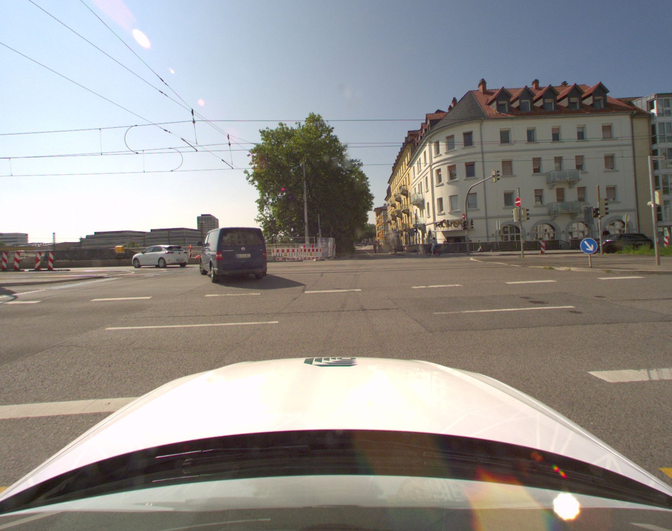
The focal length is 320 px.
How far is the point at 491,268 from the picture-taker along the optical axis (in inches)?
517

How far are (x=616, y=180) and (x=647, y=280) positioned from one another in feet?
113

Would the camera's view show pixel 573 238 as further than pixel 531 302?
Yes

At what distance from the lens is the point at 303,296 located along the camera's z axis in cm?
837

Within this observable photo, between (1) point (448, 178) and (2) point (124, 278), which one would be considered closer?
(2) point (124, 278)

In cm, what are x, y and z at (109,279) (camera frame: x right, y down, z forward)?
(-920, 55, 1266)

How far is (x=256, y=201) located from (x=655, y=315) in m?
38.7

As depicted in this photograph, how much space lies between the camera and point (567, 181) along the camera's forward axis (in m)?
34.6

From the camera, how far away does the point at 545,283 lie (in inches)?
373

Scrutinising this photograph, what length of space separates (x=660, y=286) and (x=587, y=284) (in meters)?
1.59

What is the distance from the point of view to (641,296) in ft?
24.9

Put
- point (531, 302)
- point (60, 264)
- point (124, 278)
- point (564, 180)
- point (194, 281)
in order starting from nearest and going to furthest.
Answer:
point (531, 302), point (194, 281), point (124, 278), point (60, 264), point (564, 180)

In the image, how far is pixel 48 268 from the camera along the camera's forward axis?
62.6ft

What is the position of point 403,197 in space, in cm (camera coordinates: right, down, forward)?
(1362, -1385, 6483)

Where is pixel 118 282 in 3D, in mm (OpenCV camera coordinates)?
(-8160, 611, 11717)

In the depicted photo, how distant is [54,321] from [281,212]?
29807mm

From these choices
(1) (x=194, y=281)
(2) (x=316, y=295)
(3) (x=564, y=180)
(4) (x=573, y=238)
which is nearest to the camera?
(2) (x=316, y=295)

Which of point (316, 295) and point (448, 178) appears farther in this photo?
point (448, 178)

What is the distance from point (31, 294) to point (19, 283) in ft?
12.3

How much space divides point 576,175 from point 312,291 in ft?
121

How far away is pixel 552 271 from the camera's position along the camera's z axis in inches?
468

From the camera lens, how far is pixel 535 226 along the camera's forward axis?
34857mm

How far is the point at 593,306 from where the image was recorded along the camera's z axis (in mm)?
6647
